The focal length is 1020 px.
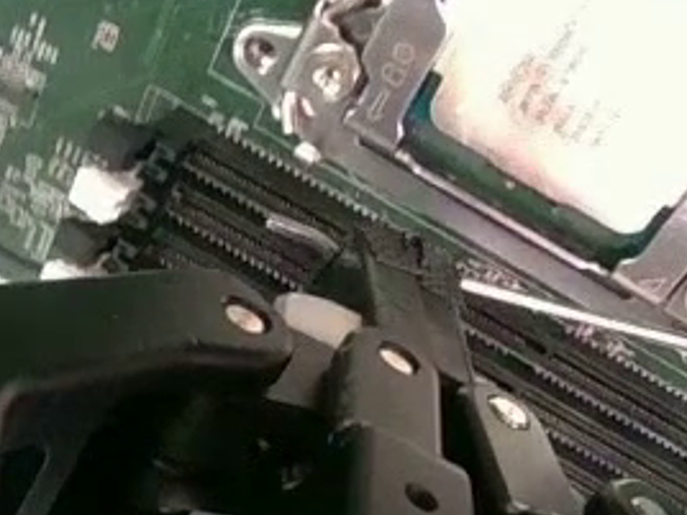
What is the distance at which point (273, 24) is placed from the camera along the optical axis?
0.166 metres

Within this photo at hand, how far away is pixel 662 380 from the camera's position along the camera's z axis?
176 millimetres

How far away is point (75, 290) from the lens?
0.324 ft

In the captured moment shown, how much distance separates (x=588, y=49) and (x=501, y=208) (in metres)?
0.029

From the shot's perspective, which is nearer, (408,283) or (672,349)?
(408,283)

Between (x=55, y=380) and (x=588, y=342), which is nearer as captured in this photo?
(x=55, y=380)

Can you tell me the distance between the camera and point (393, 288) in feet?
0.460

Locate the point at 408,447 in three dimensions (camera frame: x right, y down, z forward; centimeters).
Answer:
(0.6, 1.9, 9.8)

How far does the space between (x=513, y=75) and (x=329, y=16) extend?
0.030 meters

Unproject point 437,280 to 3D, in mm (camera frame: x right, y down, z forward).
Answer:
(14, 4, 152)

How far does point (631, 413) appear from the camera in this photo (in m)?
0.179

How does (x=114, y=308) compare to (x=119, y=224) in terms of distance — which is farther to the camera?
(x=119, y=224)

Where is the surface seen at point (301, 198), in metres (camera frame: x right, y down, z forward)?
(-0.007, -0.010, 0.177)

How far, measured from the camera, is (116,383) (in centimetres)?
9.2

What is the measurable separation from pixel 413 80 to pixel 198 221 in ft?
0.161

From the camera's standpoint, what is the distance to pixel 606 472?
0.185 meters

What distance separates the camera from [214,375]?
10.2 centimetres

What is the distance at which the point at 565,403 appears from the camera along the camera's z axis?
7.16 inches

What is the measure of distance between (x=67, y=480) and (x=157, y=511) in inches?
0.41

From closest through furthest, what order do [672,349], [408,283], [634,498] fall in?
[634,498] < [408,283] < [672,349]

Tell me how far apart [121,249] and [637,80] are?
3.53 inches

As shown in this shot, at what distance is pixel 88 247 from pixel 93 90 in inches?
1.11

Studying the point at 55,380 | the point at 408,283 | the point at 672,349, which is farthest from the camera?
the point at 672,349
